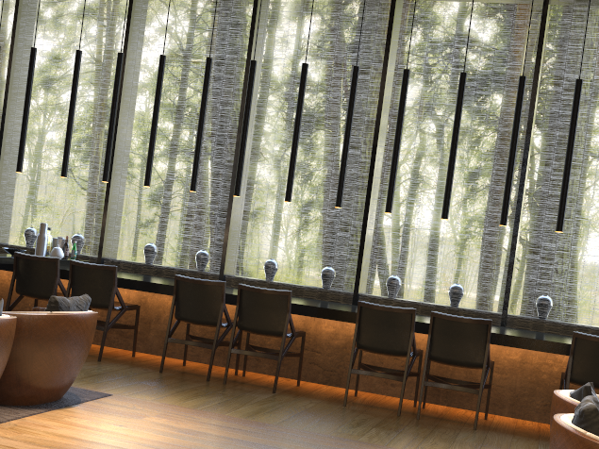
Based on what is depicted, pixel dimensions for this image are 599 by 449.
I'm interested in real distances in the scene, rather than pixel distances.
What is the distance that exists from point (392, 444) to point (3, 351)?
96.2 inches

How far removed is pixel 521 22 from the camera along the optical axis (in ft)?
27.3

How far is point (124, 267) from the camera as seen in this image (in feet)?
30.9

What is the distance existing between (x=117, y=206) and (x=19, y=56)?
224 centimetres

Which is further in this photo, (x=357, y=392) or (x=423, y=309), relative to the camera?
(x=423, y=309)

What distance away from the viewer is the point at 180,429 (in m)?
4.94

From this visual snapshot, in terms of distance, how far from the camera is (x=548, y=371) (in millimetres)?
6808

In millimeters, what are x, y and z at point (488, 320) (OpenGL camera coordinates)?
(1409, -717, -6208)

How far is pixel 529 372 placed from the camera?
6851 millimetres

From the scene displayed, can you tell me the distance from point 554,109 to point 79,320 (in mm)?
5184

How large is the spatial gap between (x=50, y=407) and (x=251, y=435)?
48.9 inches

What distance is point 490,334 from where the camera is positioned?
664 cm

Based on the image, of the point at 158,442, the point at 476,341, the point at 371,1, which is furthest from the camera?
the point at 371,1

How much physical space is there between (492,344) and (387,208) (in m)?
1.47

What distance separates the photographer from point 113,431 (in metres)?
4.68

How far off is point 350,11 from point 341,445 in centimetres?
521

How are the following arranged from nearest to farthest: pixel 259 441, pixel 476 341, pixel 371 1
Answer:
pixel 259 441, pixel 476 341, pixel 371 1

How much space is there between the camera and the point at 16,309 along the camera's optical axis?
8325mm

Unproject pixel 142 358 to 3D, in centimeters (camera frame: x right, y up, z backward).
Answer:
(-142, -122, -753)

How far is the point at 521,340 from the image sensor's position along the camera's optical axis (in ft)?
21.5

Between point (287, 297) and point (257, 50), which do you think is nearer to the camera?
point (287, 297)

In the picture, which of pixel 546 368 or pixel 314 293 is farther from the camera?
pixel 314 293

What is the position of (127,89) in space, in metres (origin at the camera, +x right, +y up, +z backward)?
(-1.96, 1.54, -9.61)
